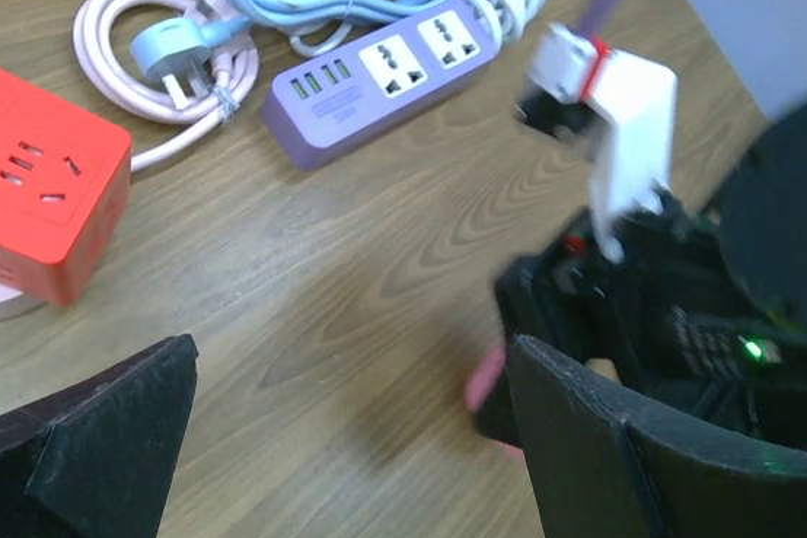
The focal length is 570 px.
Question: If the red cube socket is towed to the right on screen, is it being pulled toward the purple power strip?
Answer: Yes.

Question: Measuring horizontal pixel position from the image's left edge, is the purple power strip nearer to that edge than the red cube socket?
Answer: No.

